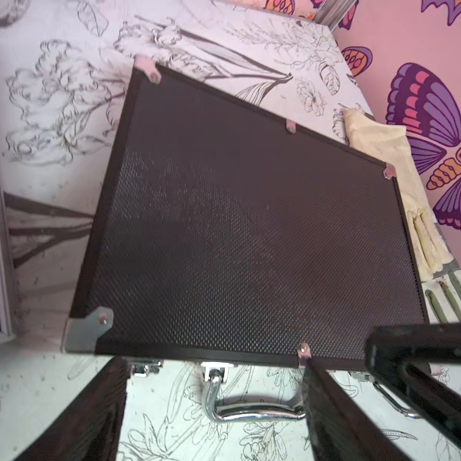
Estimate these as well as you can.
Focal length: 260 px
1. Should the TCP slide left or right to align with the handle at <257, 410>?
right
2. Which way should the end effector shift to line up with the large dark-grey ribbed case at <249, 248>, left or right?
right
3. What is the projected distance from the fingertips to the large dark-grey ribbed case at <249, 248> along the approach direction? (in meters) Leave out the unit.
0.097
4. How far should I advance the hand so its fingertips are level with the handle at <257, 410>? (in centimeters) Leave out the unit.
6.2
